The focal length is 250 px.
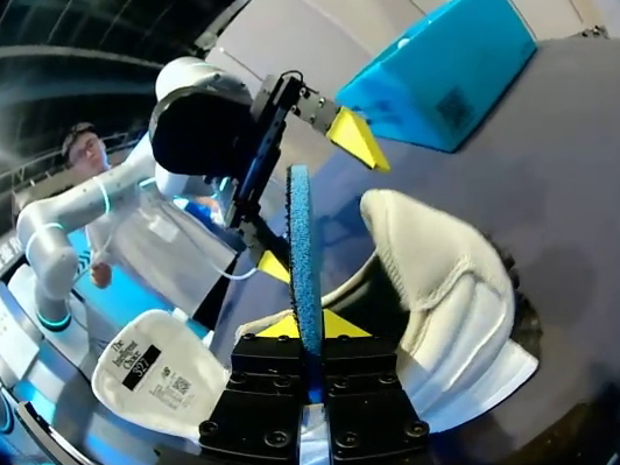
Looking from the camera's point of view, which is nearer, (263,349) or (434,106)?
(263,349)

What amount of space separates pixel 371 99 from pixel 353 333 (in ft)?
1.202

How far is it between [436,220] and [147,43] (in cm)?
659.2

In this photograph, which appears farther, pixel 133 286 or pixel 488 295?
pixel 133 286

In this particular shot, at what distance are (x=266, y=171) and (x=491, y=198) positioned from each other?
20.0cm

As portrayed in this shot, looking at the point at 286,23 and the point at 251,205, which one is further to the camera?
the point at 286,23

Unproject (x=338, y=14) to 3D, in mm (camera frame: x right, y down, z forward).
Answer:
(186, -1476, 1170)

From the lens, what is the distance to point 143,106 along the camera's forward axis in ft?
16.059

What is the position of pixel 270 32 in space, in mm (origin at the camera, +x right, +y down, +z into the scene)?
(-287, -1409, 1293)

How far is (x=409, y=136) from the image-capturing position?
1.141ft

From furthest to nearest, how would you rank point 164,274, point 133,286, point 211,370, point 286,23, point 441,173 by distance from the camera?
point 133,286 → point 286,23 → point 164,274 → point 441,173 → point 211,370

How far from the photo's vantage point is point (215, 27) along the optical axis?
4.290m

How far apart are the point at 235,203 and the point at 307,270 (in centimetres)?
13.9

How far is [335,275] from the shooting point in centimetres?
31.6

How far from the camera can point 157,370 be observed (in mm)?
113

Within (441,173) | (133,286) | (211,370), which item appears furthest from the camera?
(133,286)

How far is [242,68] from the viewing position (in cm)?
149.0

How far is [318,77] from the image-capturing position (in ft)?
4.818

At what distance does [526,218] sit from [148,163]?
0.751m

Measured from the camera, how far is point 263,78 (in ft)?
5.004

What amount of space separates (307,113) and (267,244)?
0.337 ft

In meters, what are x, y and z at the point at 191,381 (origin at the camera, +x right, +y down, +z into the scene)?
(-0.074, 0.094, 0.120)

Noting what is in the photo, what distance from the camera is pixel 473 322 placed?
71 millimetres
